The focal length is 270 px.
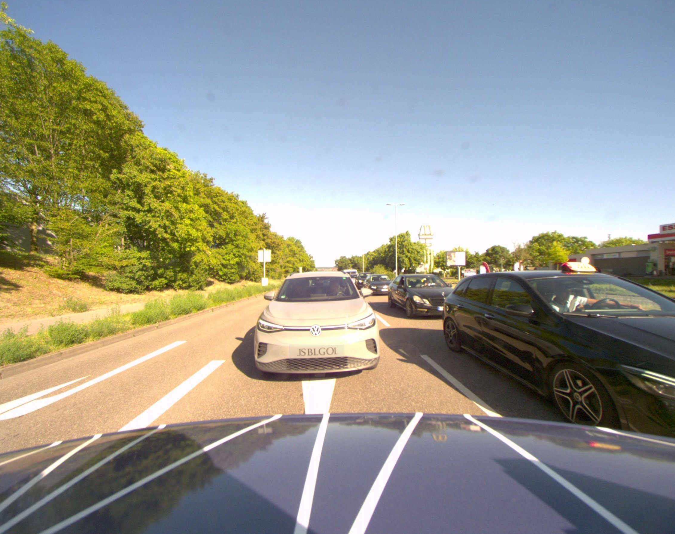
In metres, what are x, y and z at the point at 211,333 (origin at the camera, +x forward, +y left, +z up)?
(8.13, 3.86, -2.03)

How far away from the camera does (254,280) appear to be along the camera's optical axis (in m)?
40.1

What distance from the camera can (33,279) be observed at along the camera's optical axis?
11320 millimetres

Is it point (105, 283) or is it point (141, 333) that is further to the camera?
point (105, 283)

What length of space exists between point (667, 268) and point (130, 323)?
2214 inches

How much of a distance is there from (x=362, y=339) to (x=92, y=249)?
725 inches

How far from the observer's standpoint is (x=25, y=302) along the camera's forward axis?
31.7 feet

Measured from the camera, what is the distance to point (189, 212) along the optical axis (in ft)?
54.7

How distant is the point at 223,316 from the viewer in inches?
455

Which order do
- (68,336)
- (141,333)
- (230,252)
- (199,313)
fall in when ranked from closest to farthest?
1. (68,336)
2. (141,333)
3. (199,313)
4. (230,252)

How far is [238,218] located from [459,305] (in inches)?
1128

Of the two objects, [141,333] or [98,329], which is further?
[141,333]

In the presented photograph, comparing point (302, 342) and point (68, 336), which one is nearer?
point (302, 342)

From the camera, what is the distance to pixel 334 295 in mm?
5005

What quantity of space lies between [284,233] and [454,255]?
45818mm

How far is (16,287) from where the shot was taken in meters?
10.3

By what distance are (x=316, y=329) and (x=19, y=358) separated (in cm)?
556

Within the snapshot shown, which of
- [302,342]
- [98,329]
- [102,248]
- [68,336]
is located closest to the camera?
[302,342]

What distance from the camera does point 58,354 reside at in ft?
17.7

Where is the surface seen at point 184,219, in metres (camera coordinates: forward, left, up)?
(16.88, 9.67, 2.95)

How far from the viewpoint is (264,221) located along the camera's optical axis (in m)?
46.7

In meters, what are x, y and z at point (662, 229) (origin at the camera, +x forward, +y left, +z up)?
(30.02, -33.63, 3.80)

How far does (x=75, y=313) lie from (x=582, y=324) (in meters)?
14.6
